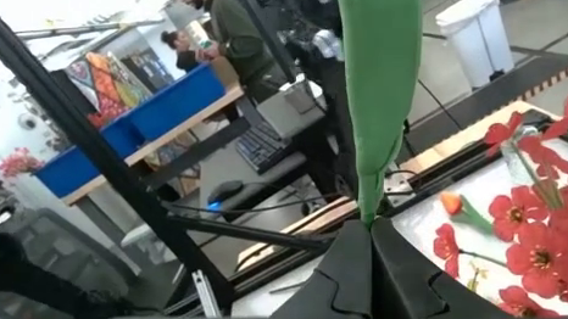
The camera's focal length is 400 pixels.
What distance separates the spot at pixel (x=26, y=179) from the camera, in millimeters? Roughly 2352 millimeters.
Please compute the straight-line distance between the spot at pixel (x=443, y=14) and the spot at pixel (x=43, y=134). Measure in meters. Roughly 3.683 meters.
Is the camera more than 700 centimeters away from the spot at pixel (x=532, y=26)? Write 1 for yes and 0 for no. 0
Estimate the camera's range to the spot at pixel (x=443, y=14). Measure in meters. Roughly 3.112 meters.
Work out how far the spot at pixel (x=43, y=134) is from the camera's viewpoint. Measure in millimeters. Roughly 3860 millimeters.
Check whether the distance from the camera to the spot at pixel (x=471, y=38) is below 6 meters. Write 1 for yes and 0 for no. 1
